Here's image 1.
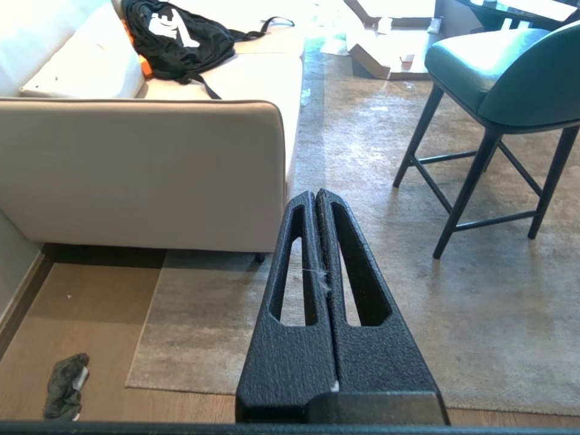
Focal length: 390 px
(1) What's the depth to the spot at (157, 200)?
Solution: 105.6 cm
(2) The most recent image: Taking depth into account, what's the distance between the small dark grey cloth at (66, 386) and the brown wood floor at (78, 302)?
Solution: 28.5 cm
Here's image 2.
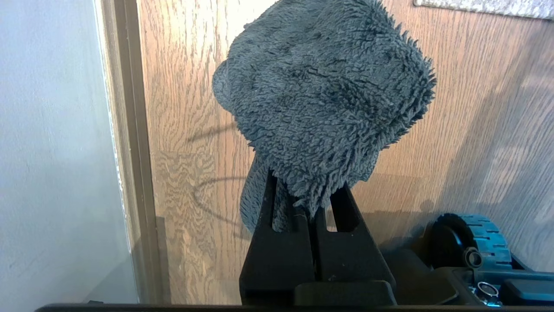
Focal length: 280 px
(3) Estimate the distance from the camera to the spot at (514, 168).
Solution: 51.0 cm
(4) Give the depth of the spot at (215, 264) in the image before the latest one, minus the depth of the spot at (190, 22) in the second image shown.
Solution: 93.7 cm
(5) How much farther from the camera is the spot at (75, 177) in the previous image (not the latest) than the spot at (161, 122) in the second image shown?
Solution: 52.7 cm
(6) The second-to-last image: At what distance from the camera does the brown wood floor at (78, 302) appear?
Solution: 126.6 cm
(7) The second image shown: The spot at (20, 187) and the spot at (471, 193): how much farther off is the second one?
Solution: 26.2 cm
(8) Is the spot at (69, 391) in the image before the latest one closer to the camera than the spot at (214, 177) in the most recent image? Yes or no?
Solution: No
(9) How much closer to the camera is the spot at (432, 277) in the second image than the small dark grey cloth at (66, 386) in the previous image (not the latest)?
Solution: 68.4 cm
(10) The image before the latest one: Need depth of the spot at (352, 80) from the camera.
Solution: 210.4 cm
